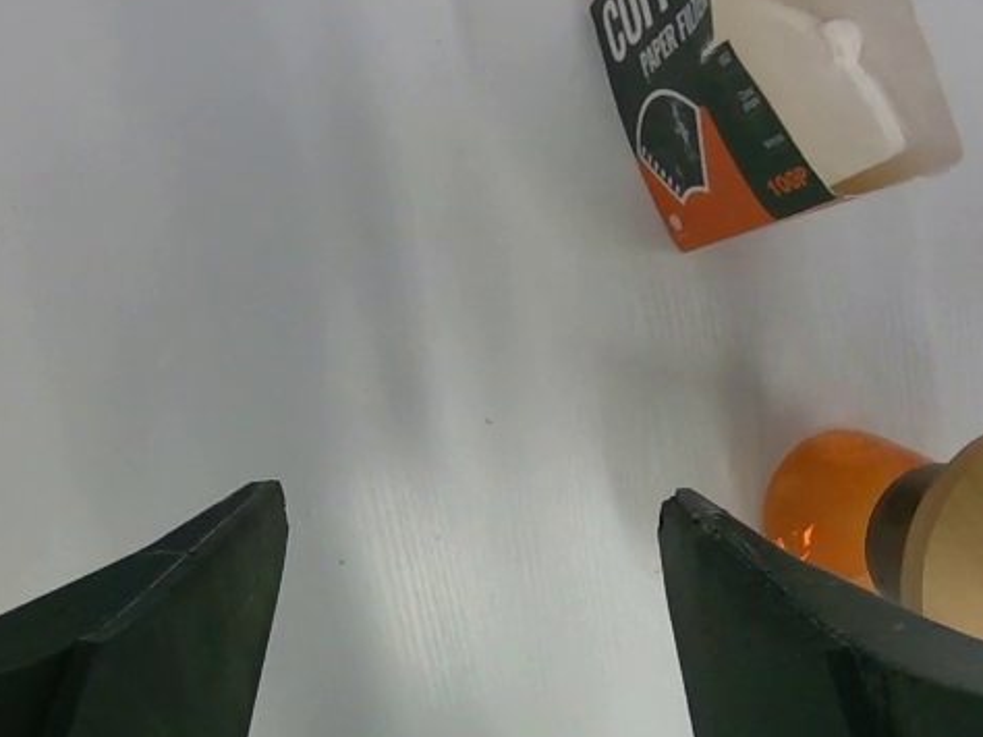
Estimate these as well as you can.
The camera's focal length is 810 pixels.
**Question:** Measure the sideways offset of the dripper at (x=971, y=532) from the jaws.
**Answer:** Estimate: 18.1 centimetres to the right.

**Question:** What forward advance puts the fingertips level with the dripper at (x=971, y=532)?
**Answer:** 7.2 centimetres from the fingertips.

